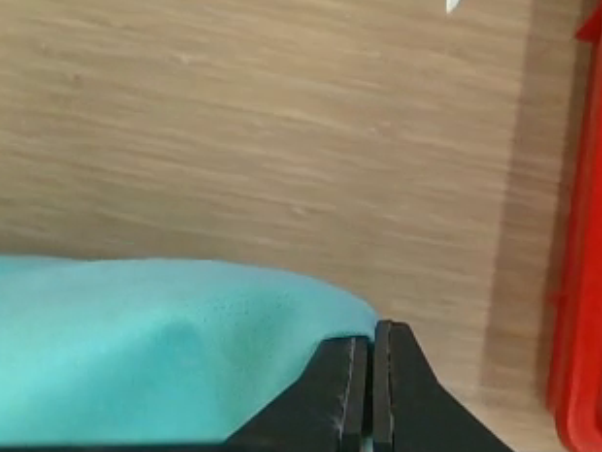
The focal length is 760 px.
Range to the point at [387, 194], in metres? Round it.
roughly 0.39 metres
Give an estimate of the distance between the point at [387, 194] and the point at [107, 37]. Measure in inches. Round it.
roughly 6 inches
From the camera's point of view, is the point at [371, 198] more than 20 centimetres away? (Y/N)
Y
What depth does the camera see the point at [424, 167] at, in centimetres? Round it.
roughly 39 centimetres
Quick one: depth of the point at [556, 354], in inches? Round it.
roughly 15 inches
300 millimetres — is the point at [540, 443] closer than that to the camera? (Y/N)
N
